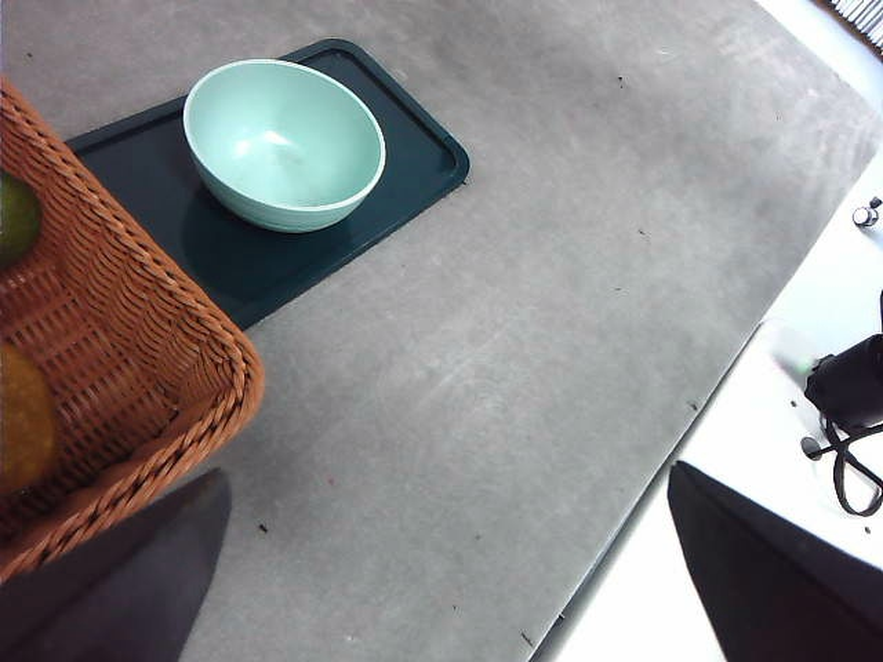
1. Would the NumPy slice img[:, img.shape[1] // 2:] include the part of the black tray located at (250,268)?
no
2. Suppose a fan blew on the bowl located at (286,145) from the side that faces the centre of the picture. Which way would it get pushed, left or right?
left
3. In a list sorted by increasing x-coordinate, would an object exactly at the image centre come after or before the bowl located at (286,145)?
after
4. Splitting the photo down the middle, which half would be safe to throw away if the fruit located at (20,206) is needed, right or left?
right
